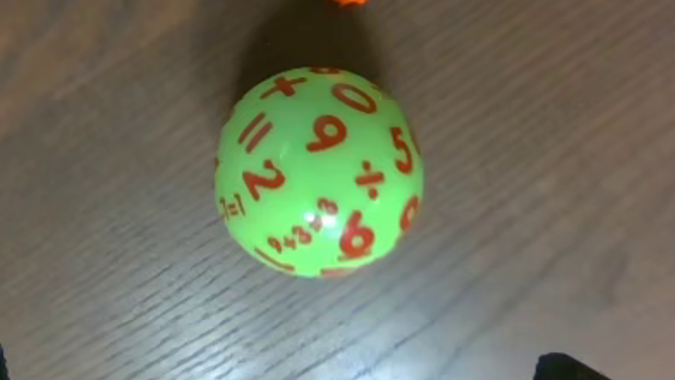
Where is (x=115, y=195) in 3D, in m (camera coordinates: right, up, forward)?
(-0.086, -0.002, 0.208)

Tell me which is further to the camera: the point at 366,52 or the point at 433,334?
the point at 433,334

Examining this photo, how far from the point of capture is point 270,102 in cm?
15.6

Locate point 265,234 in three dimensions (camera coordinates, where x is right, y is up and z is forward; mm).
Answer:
(-21, -12, 155)

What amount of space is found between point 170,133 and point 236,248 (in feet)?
0.169

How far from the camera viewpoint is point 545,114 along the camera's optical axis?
0.713 ft

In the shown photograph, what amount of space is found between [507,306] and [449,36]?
4.30 inches

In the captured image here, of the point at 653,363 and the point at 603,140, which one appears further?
the point at 653,363

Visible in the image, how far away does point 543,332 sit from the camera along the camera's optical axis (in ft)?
0.783

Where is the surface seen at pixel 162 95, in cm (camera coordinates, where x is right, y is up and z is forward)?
(-6.5, 3.5, 20.1)

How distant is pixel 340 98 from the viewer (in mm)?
154

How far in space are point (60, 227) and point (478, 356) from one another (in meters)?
0.177

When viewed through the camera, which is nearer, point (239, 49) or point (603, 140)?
point (239, 49)

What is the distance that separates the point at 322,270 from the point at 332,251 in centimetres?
1.0

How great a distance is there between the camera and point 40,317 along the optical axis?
216 mm

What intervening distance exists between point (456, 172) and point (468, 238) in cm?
2.7

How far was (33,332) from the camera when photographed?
0.217 metres

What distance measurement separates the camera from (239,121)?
15.9 cm

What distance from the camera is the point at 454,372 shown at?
0.239 m

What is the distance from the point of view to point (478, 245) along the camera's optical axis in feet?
0.745

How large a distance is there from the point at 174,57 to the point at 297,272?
9.3 centimetres

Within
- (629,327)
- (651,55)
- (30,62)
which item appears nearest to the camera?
(30,62)

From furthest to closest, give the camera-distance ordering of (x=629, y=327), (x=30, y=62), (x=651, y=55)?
(x=629, y=327) > (x=651, y=55) > (x=30, y=62)
